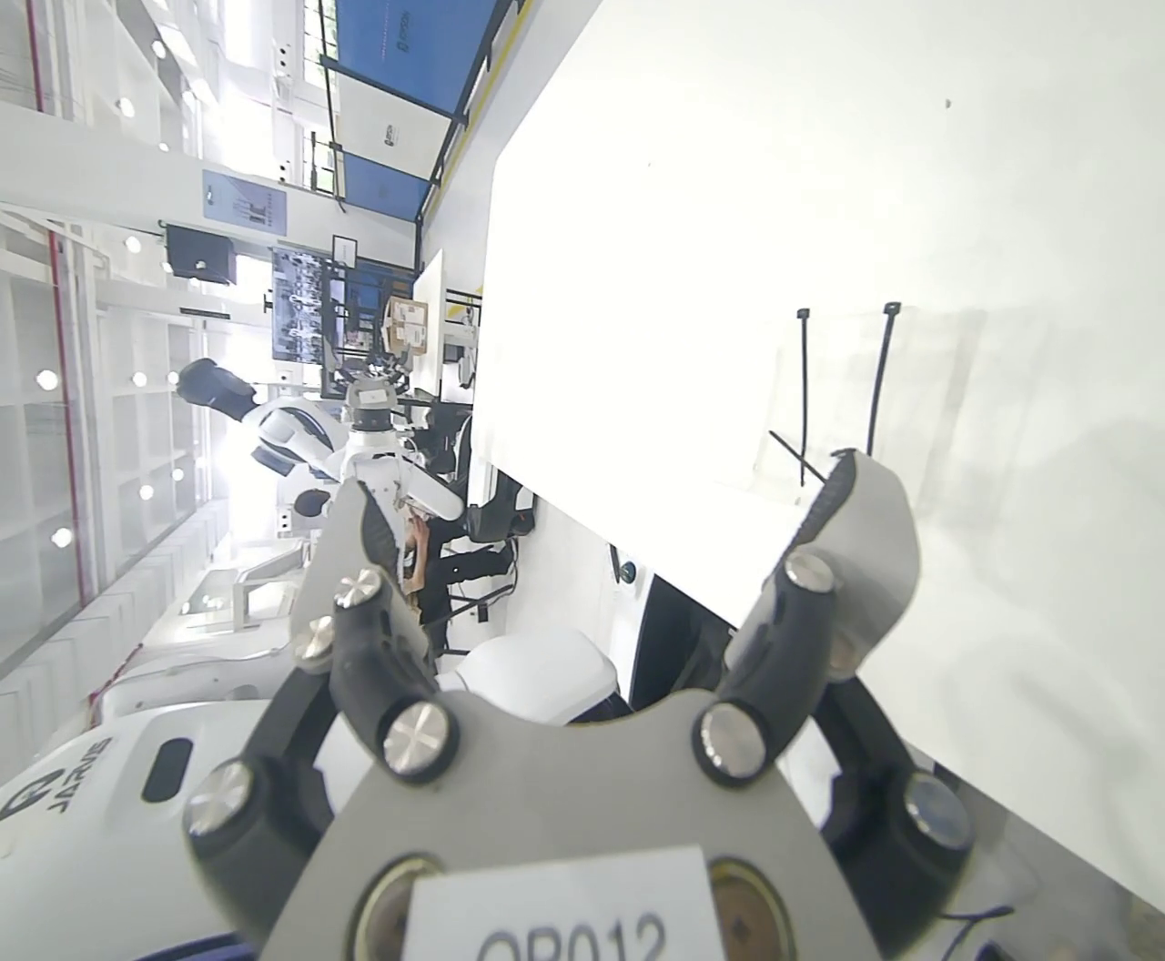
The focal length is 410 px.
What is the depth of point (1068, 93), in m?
0.154
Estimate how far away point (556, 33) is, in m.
2.080
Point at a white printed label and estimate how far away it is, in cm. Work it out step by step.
Position in the image: (644, 905)
Endpoints: (411, 903), (713, 903)
Span in pixels = 713 − 411 = 302 px
Actual span ≈ 3.2 cm
Distance from the camera = focal length × actual span / span in pixels = 410 × 3.2 / 302 = 4.3 cm
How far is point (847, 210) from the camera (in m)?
0.227
